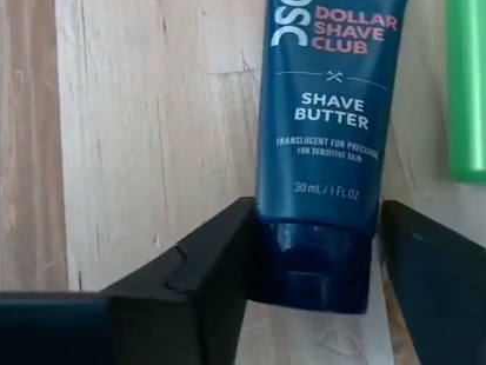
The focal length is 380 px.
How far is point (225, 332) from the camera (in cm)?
7.6
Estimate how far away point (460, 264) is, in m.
0.067
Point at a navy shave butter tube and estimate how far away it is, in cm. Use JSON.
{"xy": [325, 143], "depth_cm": 9.4}
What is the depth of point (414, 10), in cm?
12.4
